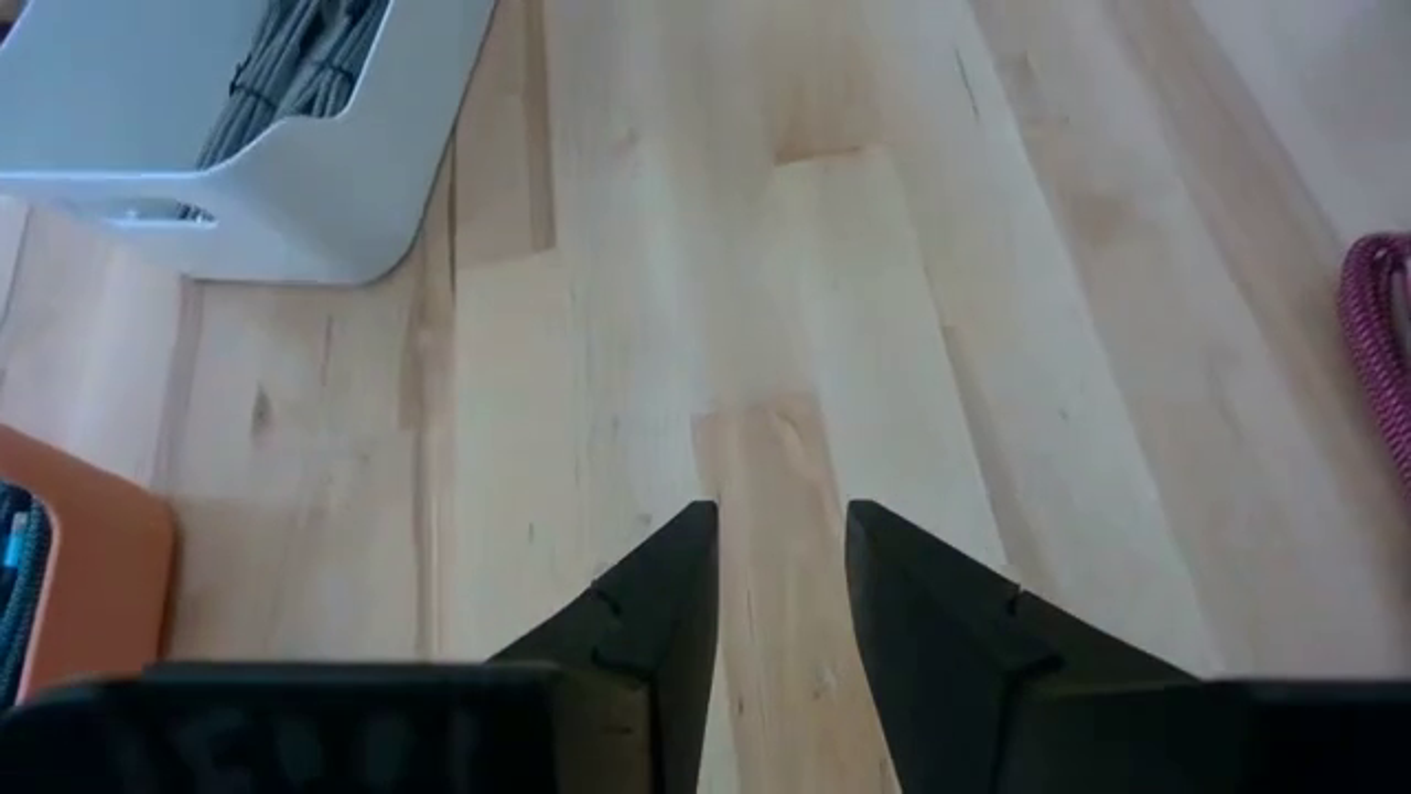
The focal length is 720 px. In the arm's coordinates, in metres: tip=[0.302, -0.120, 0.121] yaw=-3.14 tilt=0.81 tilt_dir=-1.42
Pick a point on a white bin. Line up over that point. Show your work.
White bin: pixel (115, 65)
Spot straight below the gripper: (806, 635)
Error right in the image ~ -0.268 m
Error up in the image ~ 0.221 m
Image right, in the arm's axes = (cos(yaw), sin(yaw)) = (cos(-3.14), sin(-3.14)) = (-1.000, -0.002)
Image up, in the arm's axes = (-sin(yaw), cos(yaw)) = (0.002, -1.000)
Move = error right * image right + error up * image up = -0.268 * (-1.000, -0.002) + 0.221 * (0.002, -1.000) = (0.268, -0.220) m
New position = tip + move = (0.302, -0.120) + (0.268, -0.220) = (0.570, -0.340) m
Length of the move = sqrt(0.268**2 + (-0.220)**2) = 0.347 m
Lined up before the move (within 0.02 m)? 0.347 >= 0.02, so no
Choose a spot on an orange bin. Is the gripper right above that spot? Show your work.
Orange bin: pixel (95, 638)
Spot straight below the gripper: (806, 635)
Error right in the image ~ -0.219 m
Error up in the image ~ -0.001 m
Image right, in the arm's axes = (cos(yaw), sin(yaw)) = (cos(-3.14), sin(-3.14)) = (-1.000, -0.002)
Image up, in the arm's axes = (-sin(yaw), cos(yaw)) = (0.002, -1.000)
Move = error right * image right + error up * image up = -0.219 * (-1.000, -0.002) + (-0.001) * (0.002, -1.000) = (0.219, 0.001) m
New position = tip + move = (0.302, -0.120) + (0.219, 0.001) = (0.521, -0.119) m
Length of the move = sqrt(0.219**2 + 0.001**2) = 0.219 m
Lined up (within 0.02 m)? 0.219 >= 0.02, so no
